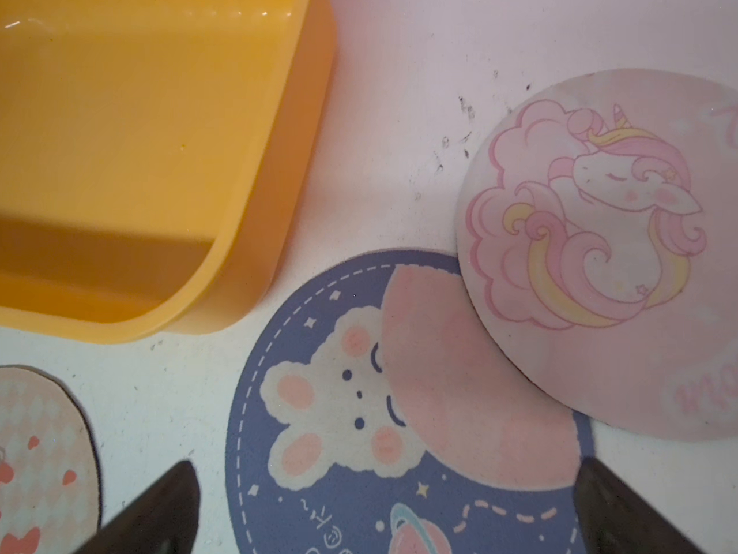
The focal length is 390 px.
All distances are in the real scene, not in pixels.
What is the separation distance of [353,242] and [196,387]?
11.5cm

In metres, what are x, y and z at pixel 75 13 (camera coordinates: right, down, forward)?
(-0.244, -0.205, 0.331)

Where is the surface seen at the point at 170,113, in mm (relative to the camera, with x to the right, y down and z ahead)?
(-141, -110, 284)

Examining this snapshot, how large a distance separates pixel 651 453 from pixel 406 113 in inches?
8.30

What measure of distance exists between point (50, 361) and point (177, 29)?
9.46 inches

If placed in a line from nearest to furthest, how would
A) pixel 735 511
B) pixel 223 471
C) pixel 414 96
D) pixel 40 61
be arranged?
pixel 735 511, pixel 223 471, pixel 414 96, pixel 40 61

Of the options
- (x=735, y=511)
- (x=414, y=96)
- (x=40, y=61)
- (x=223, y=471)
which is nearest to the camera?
(x=735, y=511)

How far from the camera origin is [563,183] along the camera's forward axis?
0.669 ft

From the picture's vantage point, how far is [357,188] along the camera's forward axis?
0.235m

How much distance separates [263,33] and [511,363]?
27.3cm

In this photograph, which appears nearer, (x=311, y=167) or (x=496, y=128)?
(x=496, y=128)

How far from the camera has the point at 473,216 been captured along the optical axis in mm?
211

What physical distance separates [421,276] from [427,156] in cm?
7.1

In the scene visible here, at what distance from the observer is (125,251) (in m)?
0.258

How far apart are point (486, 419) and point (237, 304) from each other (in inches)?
5.09

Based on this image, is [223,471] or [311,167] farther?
[311,167]

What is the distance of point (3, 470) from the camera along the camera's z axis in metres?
0.239

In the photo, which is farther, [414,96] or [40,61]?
[40,61]

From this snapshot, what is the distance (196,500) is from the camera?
3.94 inches

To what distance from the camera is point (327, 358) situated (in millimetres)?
210

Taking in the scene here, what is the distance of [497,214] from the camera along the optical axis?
20.8cm

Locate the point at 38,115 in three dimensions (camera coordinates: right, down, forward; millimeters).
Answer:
(-256, -119, 315)

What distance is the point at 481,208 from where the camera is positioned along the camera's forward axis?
0.211 meters
